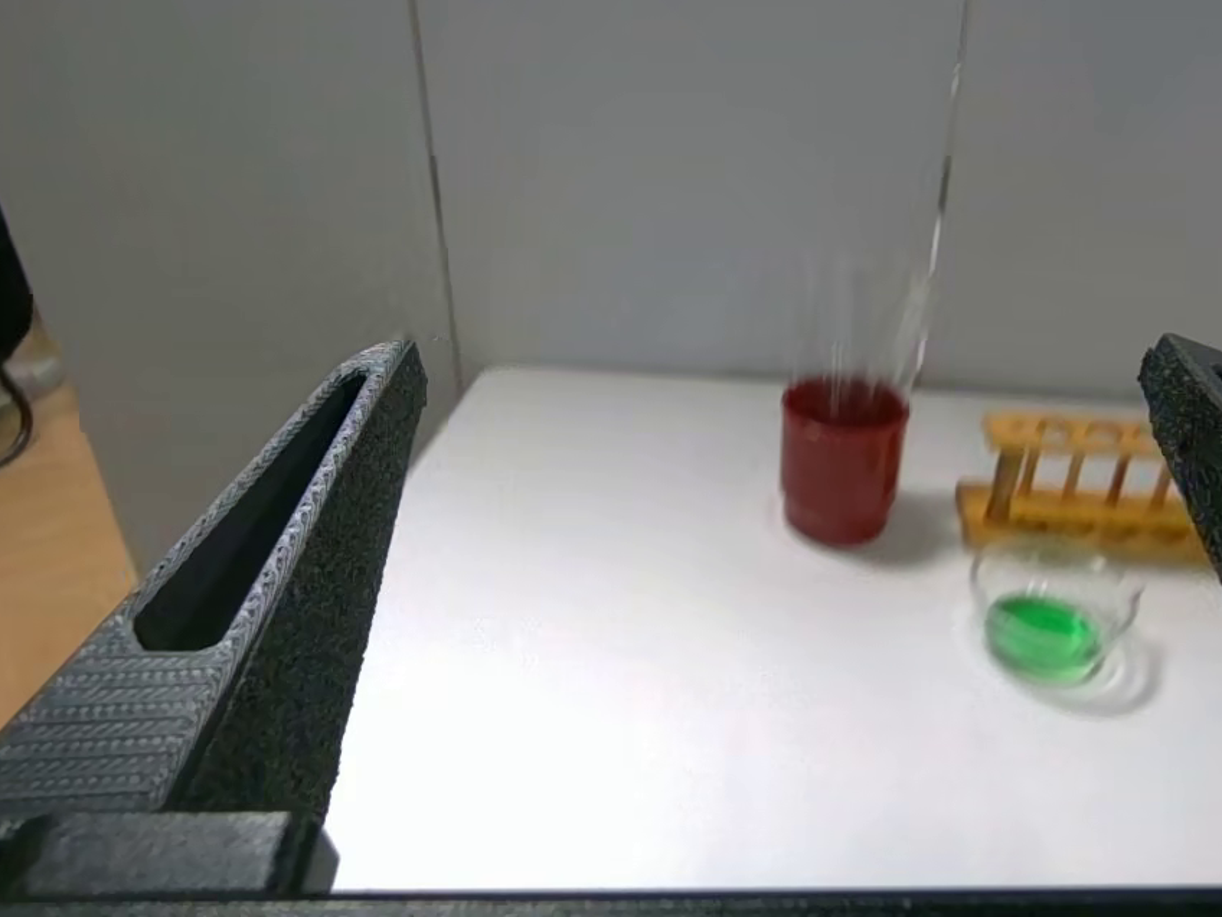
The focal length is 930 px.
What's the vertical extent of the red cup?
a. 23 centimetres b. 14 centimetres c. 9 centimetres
c.
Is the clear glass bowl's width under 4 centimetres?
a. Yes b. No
b.
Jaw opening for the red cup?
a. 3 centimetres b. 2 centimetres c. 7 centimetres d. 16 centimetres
c.
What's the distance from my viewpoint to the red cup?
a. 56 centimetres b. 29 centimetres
a.
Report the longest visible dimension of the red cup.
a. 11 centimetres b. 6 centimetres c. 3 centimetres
a.
